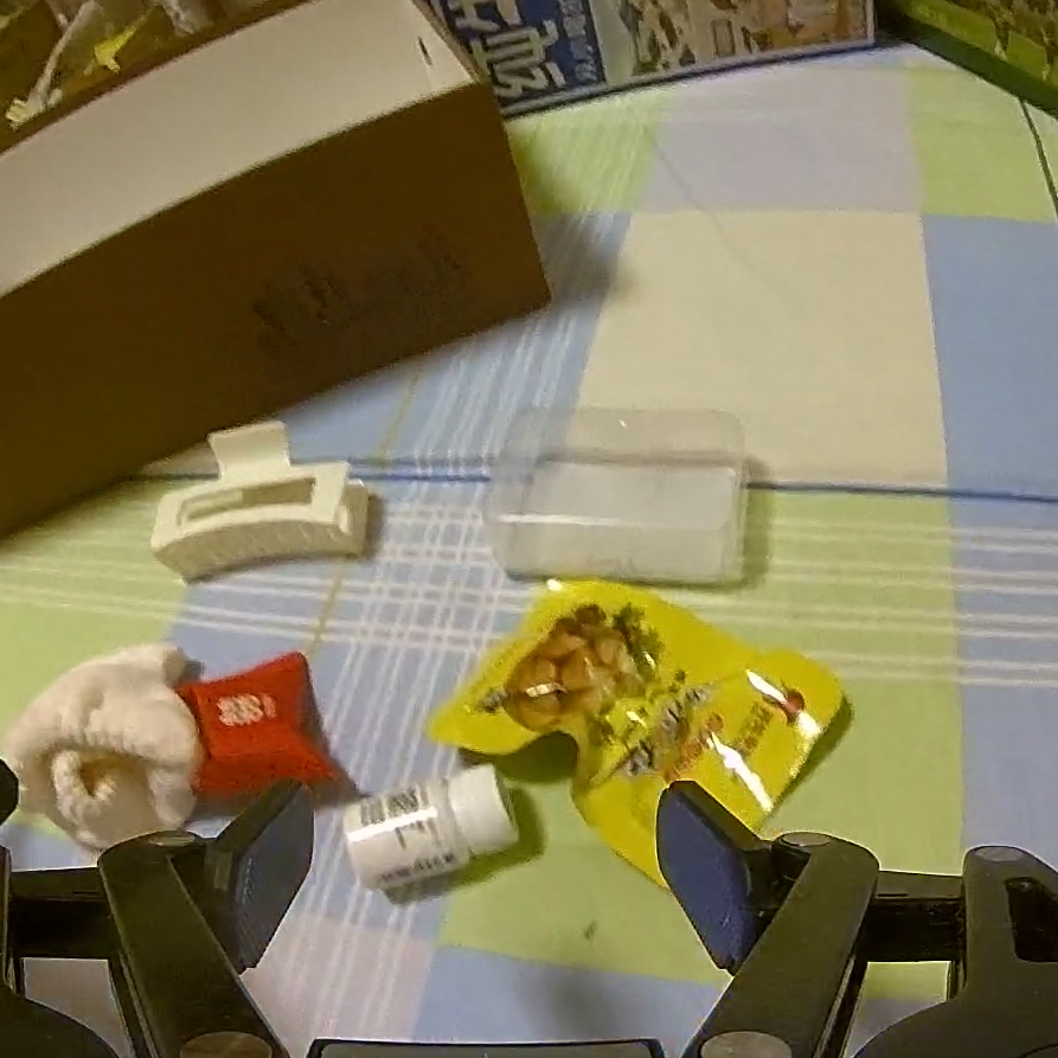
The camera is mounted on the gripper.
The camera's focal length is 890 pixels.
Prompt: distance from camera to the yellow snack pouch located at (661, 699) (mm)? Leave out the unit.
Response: 253

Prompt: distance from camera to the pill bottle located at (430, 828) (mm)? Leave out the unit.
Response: 241

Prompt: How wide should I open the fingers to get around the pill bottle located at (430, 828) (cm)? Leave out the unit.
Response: 2.6

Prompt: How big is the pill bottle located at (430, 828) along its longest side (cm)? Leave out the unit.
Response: 4.7

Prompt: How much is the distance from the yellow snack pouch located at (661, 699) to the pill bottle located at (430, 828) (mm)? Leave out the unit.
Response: 76

